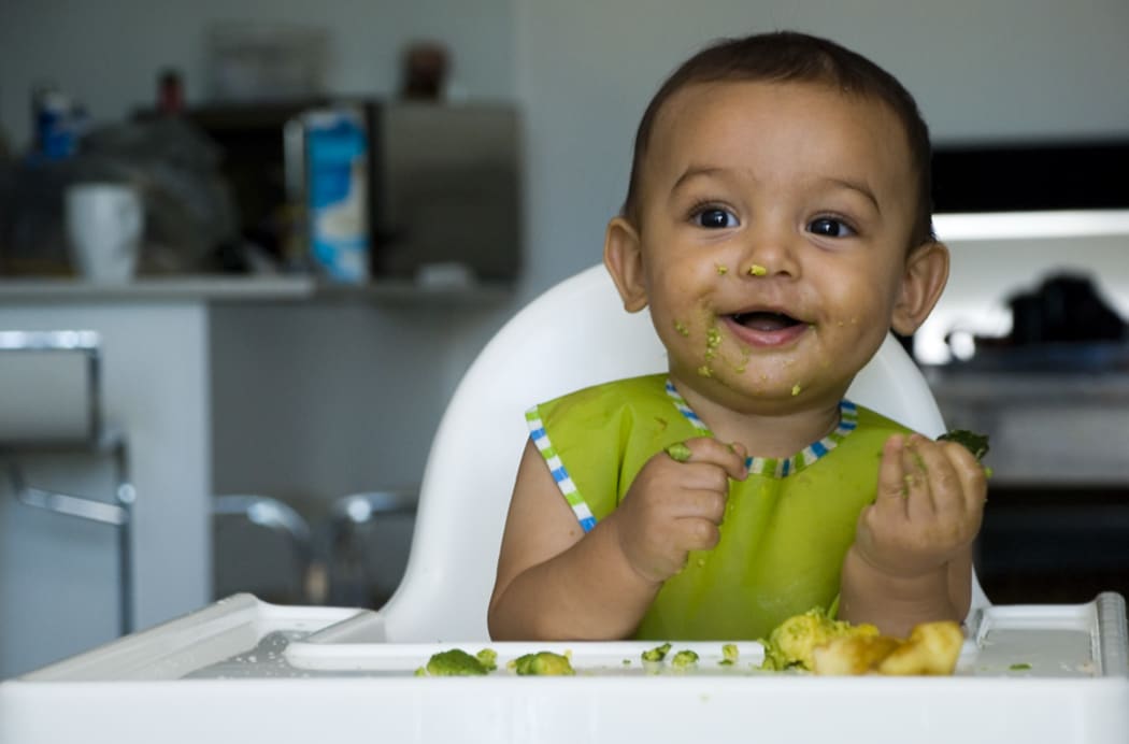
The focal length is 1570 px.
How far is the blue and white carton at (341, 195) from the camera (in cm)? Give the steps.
Edges: (334, 110), (338, 281)
Actual size ~ 37.8 cm
Size in pixels = sqrt((338 - 334)**2 + (281 - 110)**2) = 171 px
Distance from the camera = focal length * actual size / size in pixels = 1570 * 37.8 / 171 = 347.1 cm
